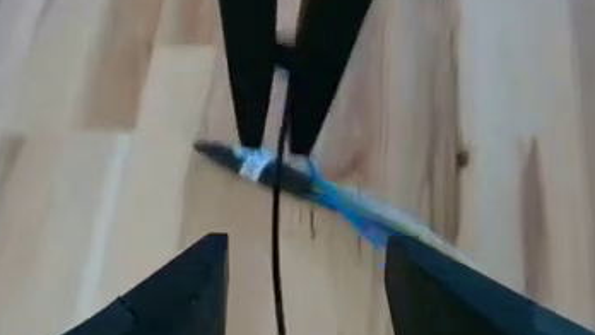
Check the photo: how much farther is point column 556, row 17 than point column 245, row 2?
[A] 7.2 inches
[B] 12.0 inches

A

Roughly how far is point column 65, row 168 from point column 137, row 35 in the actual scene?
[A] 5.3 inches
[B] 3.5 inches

B

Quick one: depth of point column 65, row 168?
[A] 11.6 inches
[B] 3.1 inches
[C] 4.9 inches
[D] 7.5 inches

A

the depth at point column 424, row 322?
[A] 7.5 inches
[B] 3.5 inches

B

